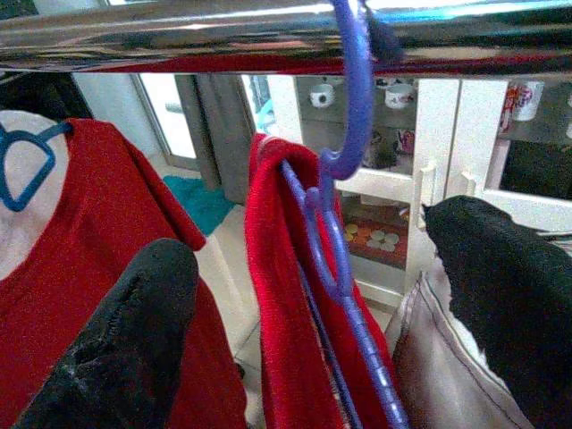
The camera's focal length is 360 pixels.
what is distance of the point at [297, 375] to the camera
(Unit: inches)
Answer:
That's 5.7 in.
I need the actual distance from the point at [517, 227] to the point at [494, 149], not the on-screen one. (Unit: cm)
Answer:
Somewhere around 63.3 cm.
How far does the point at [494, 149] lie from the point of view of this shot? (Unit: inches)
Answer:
That's 24.5 in.
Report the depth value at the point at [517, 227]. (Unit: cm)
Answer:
Looks like 8.1 cm.
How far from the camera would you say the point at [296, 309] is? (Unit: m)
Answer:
Roughly 0.158 m.
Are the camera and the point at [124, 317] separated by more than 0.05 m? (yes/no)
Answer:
Yes.
